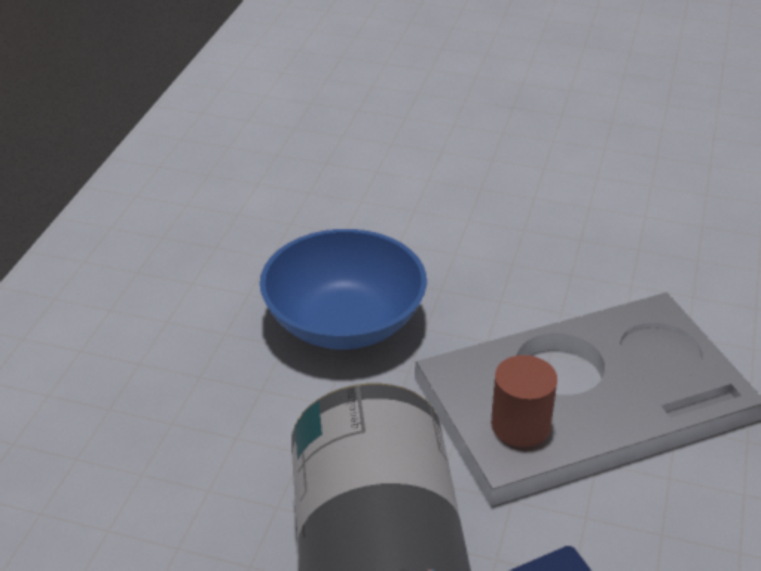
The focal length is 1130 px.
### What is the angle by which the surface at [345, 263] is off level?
roughly 51 deg

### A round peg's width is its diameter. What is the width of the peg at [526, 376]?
roughly 2.8 centimetres

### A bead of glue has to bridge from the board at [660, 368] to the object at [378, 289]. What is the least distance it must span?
roughly 1.9 centimetres

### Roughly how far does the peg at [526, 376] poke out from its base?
roughly 3.1 centimetres

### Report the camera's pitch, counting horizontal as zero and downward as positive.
roughly 40 deg

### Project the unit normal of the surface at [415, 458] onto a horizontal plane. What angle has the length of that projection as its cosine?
roughly 61 deg

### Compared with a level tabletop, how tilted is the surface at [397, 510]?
roughly 9 deg

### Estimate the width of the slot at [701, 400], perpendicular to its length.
roughly 0.9 centimetres

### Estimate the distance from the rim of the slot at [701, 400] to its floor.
roughly 0.6 centimetres

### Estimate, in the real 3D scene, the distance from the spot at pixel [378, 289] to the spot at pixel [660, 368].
roughly 15.5 centimetres

